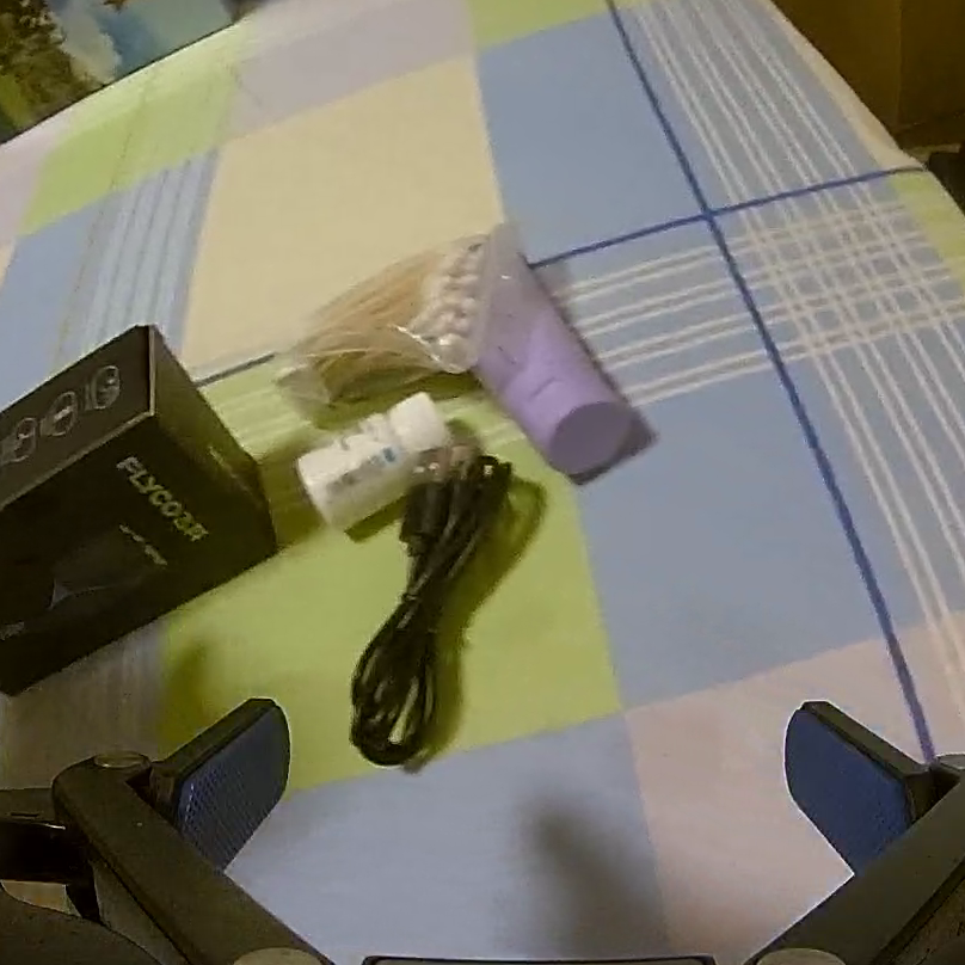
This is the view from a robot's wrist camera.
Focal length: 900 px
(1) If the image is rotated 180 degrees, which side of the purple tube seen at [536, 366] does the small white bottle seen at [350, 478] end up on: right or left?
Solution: right
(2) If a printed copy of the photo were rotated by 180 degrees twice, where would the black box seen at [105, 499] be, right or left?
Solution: left
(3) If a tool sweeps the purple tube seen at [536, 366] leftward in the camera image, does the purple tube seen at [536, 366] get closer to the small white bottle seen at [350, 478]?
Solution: yes
